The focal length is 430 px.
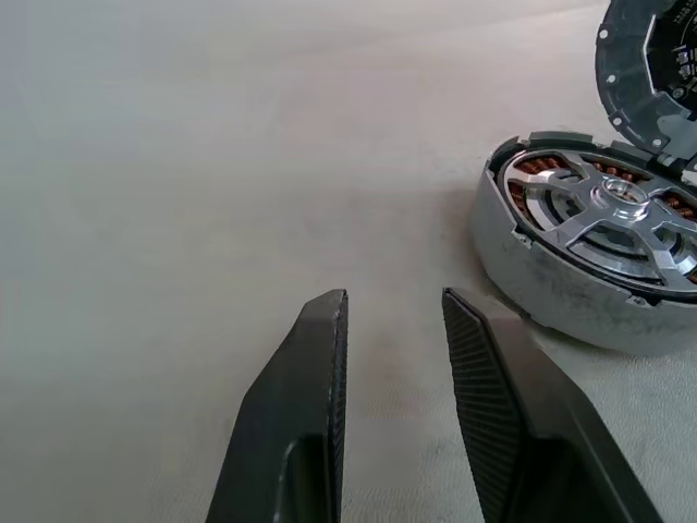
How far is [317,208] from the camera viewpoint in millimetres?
166

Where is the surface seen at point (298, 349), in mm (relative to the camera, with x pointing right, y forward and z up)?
(-9, 71, -14)

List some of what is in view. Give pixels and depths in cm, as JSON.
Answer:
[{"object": "spoked rotor", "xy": [610, 213], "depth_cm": 14.6}]

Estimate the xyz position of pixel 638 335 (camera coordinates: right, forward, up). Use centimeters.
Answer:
(8.6, 12.7, -2.1)

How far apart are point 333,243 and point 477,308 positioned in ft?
0.265

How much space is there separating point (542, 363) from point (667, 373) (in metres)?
0.099

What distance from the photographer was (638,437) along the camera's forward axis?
11.6cm

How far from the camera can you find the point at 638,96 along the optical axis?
0.530ft

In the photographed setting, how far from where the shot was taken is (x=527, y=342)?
0.070 m

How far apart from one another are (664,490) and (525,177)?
10.4cm

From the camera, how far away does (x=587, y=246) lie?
135mm

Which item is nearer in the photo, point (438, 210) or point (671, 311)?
point (671, 311)

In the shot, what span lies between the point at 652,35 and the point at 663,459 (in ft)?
0.467

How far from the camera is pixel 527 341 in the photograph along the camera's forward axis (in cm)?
7.0

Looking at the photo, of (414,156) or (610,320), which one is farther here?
(414,156)

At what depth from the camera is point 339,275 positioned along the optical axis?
14.2 centimetres

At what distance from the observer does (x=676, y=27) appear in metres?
0.147

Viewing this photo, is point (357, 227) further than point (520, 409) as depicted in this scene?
Yes
